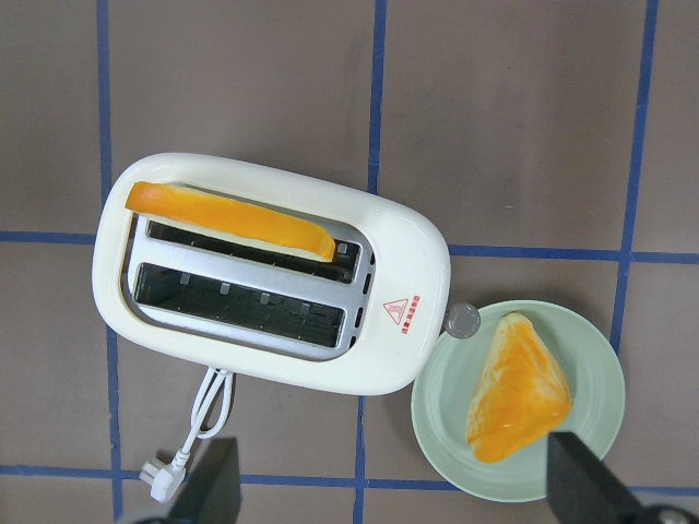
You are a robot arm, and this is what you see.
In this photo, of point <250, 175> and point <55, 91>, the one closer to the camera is point <250, 175>.
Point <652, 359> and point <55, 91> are 611mm apart.
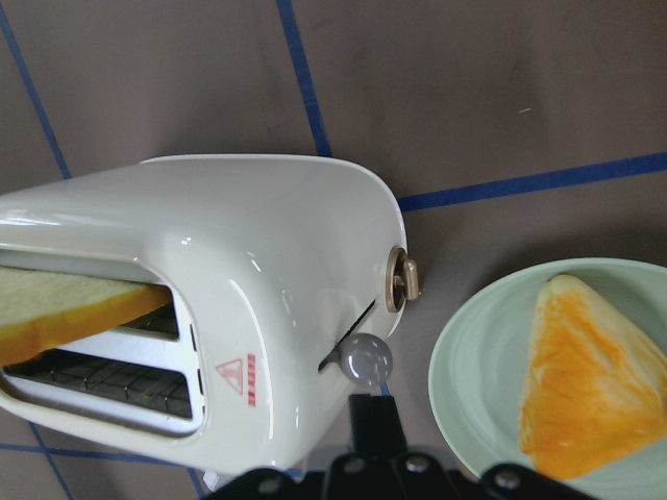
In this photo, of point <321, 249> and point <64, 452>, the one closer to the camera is point <321, 249>.
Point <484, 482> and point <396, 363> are 264mm apart.
